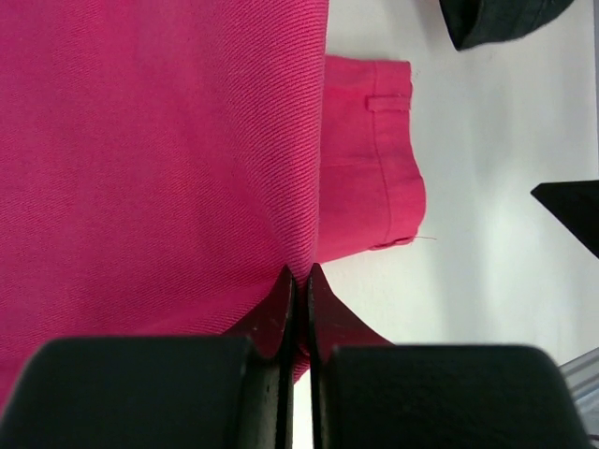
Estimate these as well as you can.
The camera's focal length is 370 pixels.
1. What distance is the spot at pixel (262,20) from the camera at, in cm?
That's 13.5 centimetres.
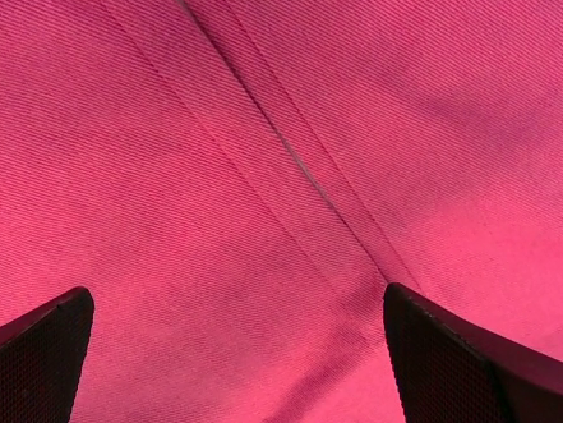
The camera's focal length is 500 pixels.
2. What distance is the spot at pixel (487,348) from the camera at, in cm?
That's 9.7 centimetres.
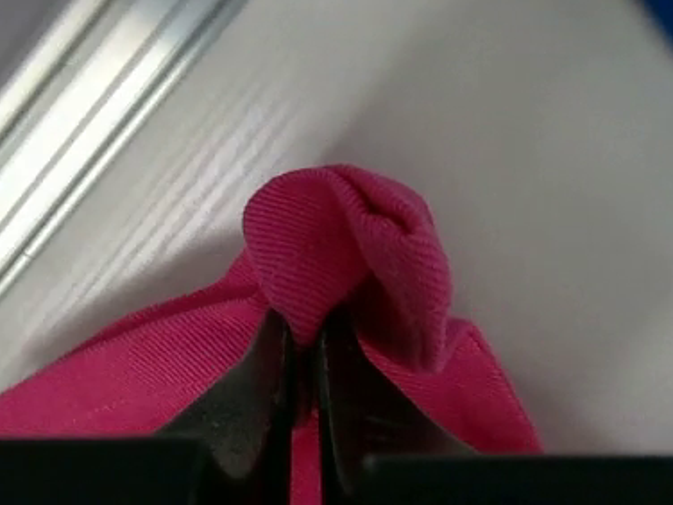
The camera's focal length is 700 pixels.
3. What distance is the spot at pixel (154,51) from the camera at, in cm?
That's 23.3 centimetres.
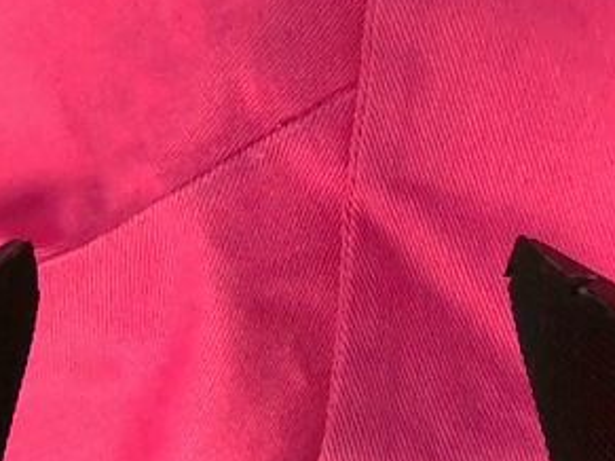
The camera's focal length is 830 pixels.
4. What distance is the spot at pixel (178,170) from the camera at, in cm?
That's 22.5 centimetres.
